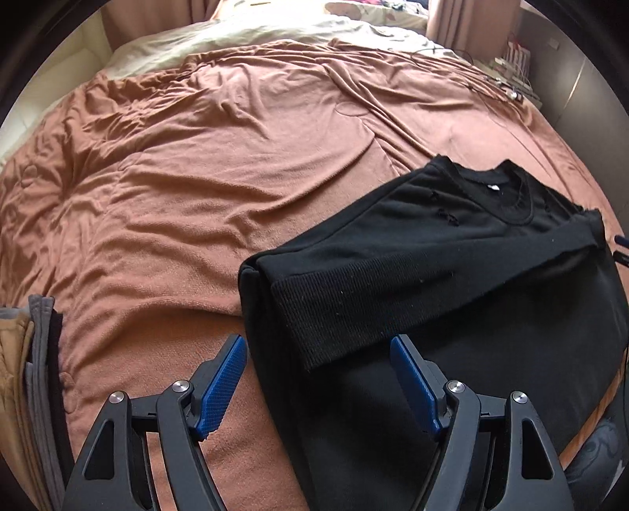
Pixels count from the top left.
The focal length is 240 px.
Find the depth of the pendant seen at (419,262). I can't answer that: there isn't a pendant in the photo.
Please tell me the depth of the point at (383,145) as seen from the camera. approx. 0.274 m
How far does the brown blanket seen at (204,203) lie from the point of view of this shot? approx. 0.227 m
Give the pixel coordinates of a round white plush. There isn't a round white plush in this view.
